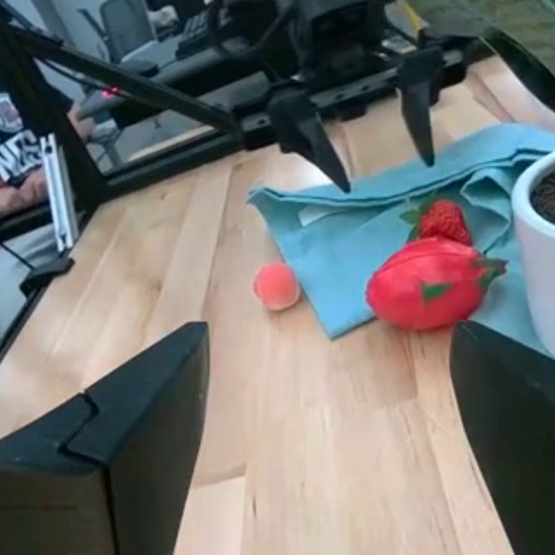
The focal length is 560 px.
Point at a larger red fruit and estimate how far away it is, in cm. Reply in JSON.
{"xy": [426, 287], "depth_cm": 29.3}
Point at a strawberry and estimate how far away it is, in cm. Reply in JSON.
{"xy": [438, 220], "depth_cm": 36.4}
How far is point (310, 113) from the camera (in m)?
0.397
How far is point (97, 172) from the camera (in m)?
0.737
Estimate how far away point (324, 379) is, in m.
0.318
